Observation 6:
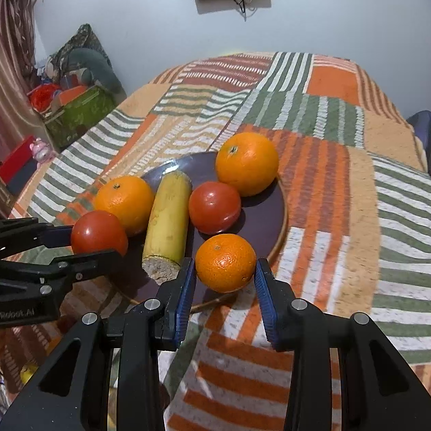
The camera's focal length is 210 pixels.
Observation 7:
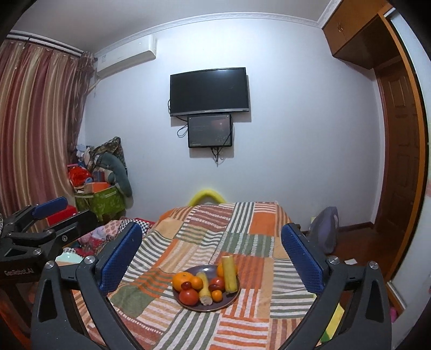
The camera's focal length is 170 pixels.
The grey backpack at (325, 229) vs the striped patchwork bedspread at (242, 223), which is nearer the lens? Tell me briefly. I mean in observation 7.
The striped patchwork bedspread, I think.

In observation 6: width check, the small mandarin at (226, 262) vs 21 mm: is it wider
Yes.

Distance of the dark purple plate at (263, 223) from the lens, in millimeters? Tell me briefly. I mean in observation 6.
About 179 mm from the camera.

